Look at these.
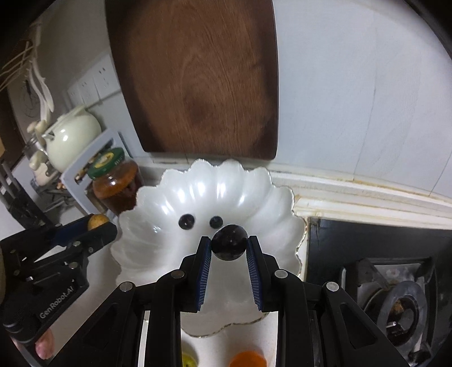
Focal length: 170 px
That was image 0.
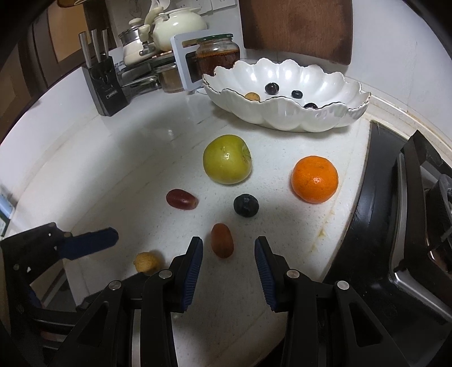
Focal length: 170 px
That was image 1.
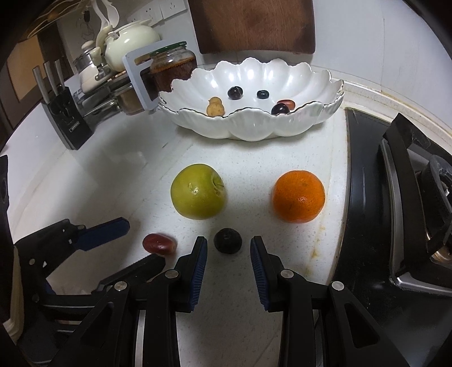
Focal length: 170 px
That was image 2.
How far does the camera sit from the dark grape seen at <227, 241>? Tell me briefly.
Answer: 13.2 cm.
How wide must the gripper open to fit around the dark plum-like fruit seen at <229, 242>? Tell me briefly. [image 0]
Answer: Roughly 2.9 cm.
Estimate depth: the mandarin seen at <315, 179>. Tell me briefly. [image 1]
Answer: About 13.2 cm.
